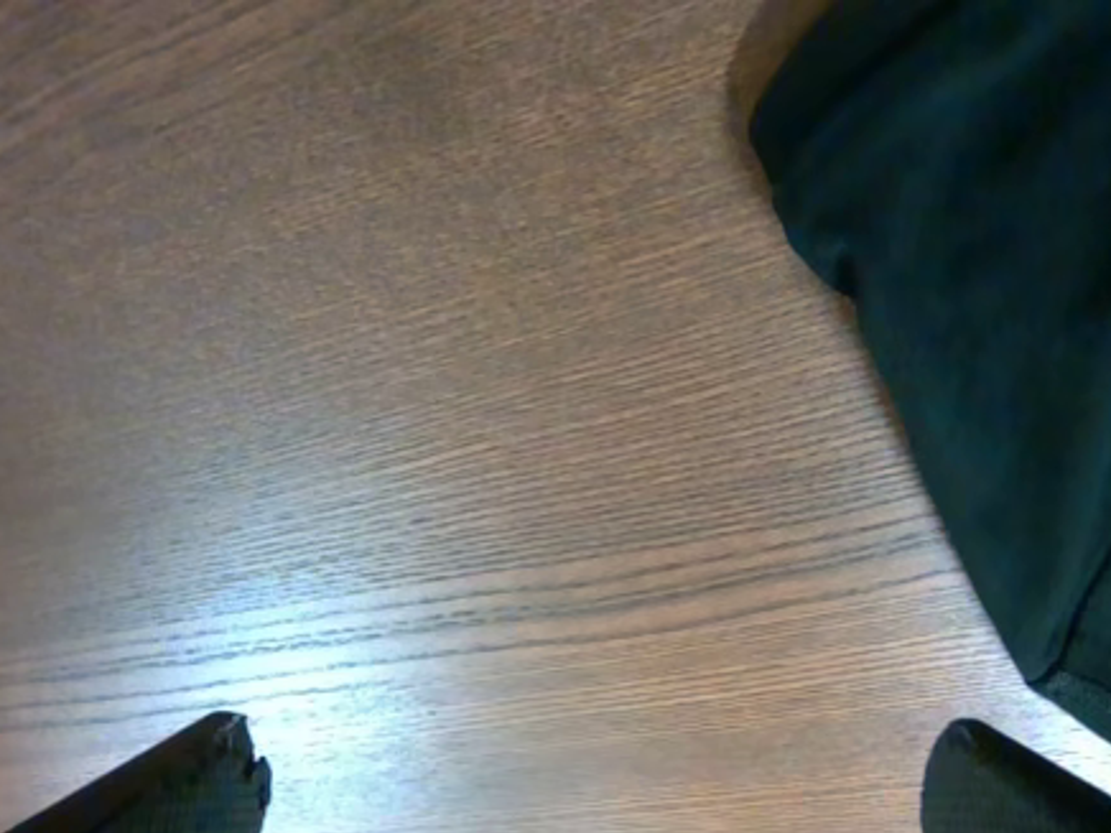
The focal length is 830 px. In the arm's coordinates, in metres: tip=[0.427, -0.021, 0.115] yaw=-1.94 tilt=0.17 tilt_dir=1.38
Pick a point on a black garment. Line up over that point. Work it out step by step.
Black garment: at (1094, 182)
Going straight down, the gripper lands at: (678, 382)
Offset right in the image ≈ 0.078 m
Offset up in the image ≈ 0.051 m
Image right, in the arm's axes = (cos(yaw), sin(yaw)) = (cos(-1.94), sin(-1.94)) = (-0.361, -0.933)
Image up, in the arm's axes = (-sin(yaw), cos(yaw)) = (0.933, -0.361)
Move = offset right × image right + offset up × image up = 0.078 × (-0.361, -0.933) + 0.051 × (0.933, -0.361) = (0.019, -0.091) m
Goal = tip + move = (0.427, -0.021) + (0.019, -0.091) = (0.446, -0.112) m
Length of the move = √(0.019² + (-0.091)²) = 0.093 m
Lined up to begin with (within 0.02 m)? 0.093 ≥ 0.02, so no
